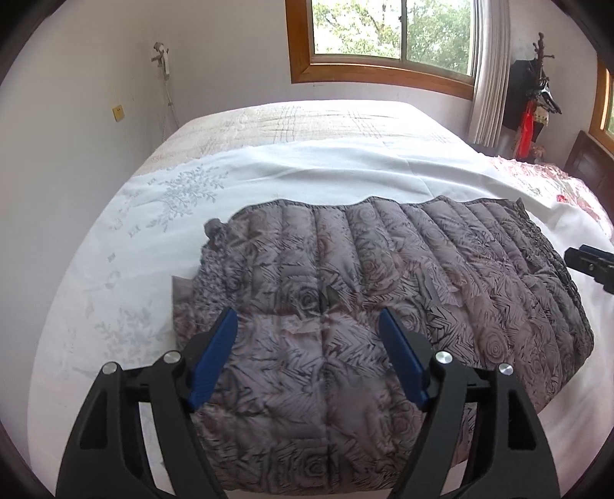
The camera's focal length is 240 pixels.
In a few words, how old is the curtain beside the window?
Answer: Can't tell from the photo.
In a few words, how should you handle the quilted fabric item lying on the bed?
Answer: Pinch an edge and lift gently.
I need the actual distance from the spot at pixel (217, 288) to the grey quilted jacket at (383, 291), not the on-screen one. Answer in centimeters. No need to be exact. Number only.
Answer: 14
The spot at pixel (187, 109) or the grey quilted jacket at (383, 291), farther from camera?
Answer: spot at pixel (187, 109)
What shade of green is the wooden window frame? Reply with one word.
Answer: Brown
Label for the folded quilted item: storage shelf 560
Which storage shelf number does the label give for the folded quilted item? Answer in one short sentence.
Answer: The label gives storage shelf 560.
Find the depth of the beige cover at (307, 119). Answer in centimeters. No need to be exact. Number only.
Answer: 61
